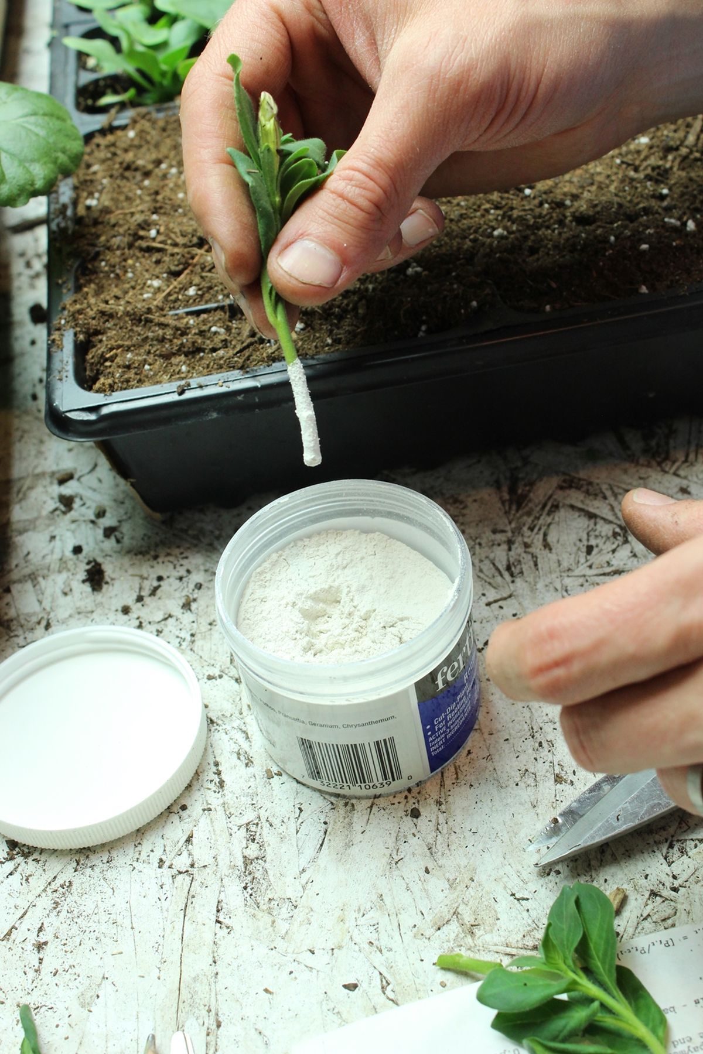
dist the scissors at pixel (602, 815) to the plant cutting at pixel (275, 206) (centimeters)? 16.3
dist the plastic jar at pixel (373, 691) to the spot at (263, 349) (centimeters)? 10.8
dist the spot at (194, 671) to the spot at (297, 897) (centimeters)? 7.1
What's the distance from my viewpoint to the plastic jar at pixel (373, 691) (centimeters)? 30.5
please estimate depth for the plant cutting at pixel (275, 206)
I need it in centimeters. 31.3
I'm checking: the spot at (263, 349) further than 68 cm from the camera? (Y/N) N
